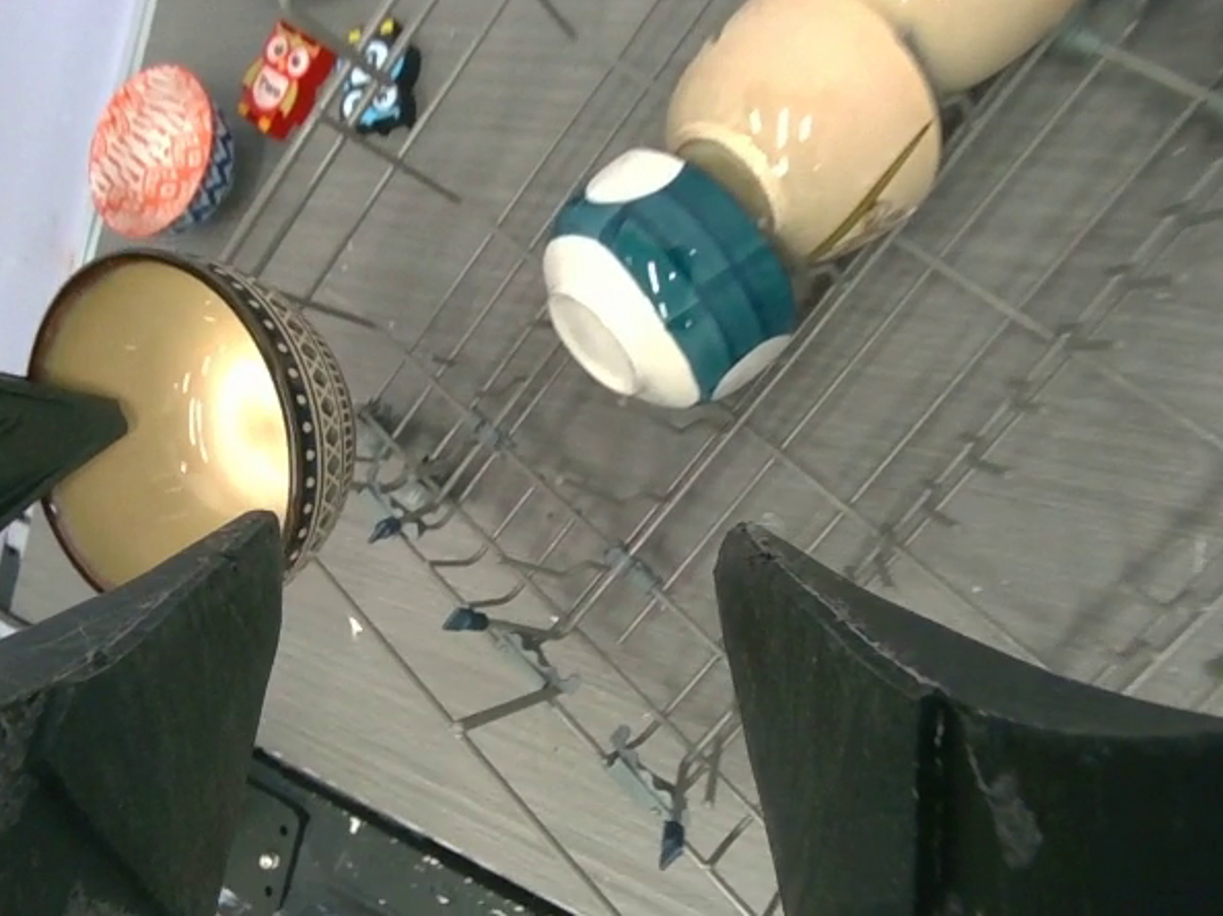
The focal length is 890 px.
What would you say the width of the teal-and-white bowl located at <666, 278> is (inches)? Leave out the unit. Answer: 4.0
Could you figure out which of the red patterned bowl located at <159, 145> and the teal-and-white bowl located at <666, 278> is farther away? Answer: red patterned bowl
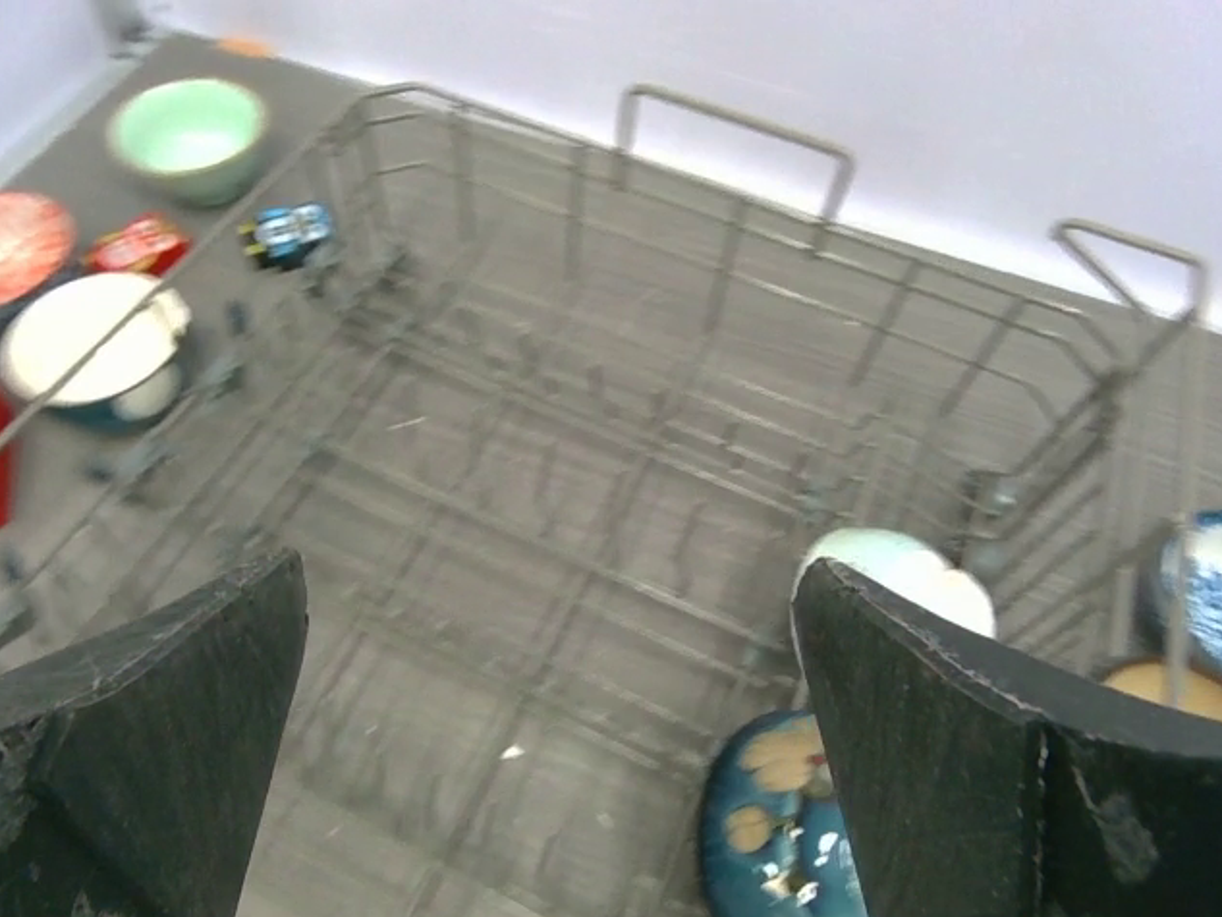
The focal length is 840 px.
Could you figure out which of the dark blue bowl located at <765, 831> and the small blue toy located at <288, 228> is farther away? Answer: small blue toy
